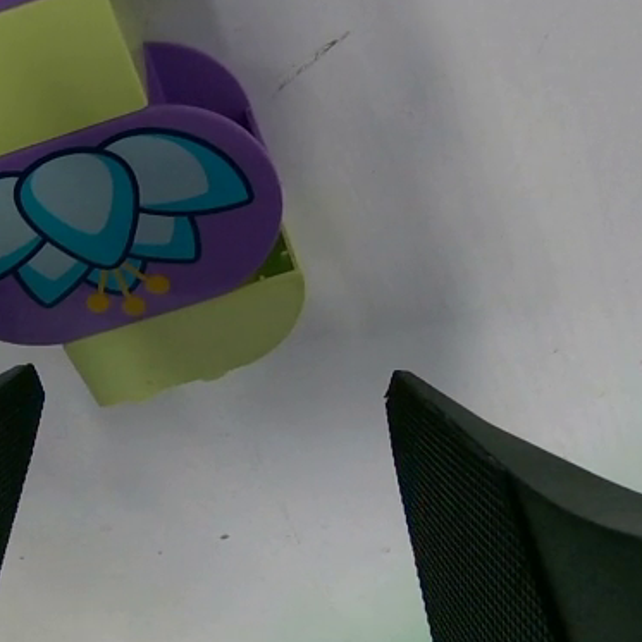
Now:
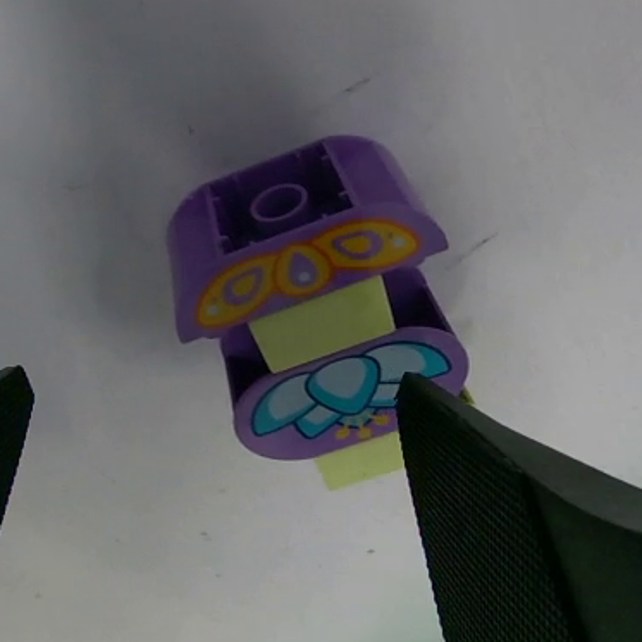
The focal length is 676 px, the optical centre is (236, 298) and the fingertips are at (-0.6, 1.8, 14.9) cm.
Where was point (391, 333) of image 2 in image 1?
[142, 110]
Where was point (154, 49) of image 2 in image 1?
out of view
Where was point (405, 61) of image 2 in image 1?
out of view
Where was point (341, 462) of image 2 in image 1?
[107, 356]
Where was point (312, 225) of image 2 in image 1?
out of view
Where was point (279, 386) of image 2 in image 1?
out of view
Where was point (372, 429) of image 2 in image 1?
[145, 300]
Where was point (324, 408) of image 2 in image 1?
[58, 250]
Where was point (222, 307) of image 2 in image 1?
out of view
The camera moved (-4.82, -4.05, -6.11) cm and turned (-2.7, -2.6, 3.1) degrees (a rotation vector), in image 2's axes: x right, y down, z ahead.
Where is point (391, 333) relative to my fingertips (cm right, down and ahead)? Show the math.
Match in image 1: (142, 110)
Lens distortion: small
Without the rotation = (142, 110) rotated by (2.7, 2.6, -3.1) degrees = (161, 81)
Disparity in y = 81 − 333 = -252 px
Pixels from centre = 81 − 298 = -217 px
Depth = (focal length × move down − pixels from centre × move ahead) / disparity = (676 × (-4.05) − (-217) × (-6.11)) / (-252) = (-2737.8 − 1325.87) / (-252) = -4063.67 / (-252) = 16.1 cm
Right of the camera = (x − centre x) × depth / focal length = (391 − 236) × 16.1 / 676 = 3.7 cm
Down from the camera = (y − centre y) × depth / focal length = (333 − 298) × 16.1 / 676 = 0.8 cm
From the fingertips = (right, down, depth) − fingertips = (3.7, 0.8, 16.1) − (-0.6, 1.8, 14.9) = (4.3, -1.0, 1.2) cm
Between the fingers? no
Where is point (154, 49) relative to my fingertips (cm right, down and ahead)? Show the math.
Match in image 1: out of view, so can't triangulate
Estimated depth ≈ 14.0 cm
Right of the camera = (x − centre x) × depth / focal length = (154 − 236) × 14.0 / 676 = -1.7 cm
Down from the camera = (y − centre y) × depth / focal length = (49 − 298) × 14.0 / 676 = -5.2 cm
From the fingertips = (right, down, depth) − fingertips = (-1.7, -5.2, 14.0) − (-0.6, 1.8, 14.9) = (-1.1, -7.0, -0.9) cm
Between the fingers? no
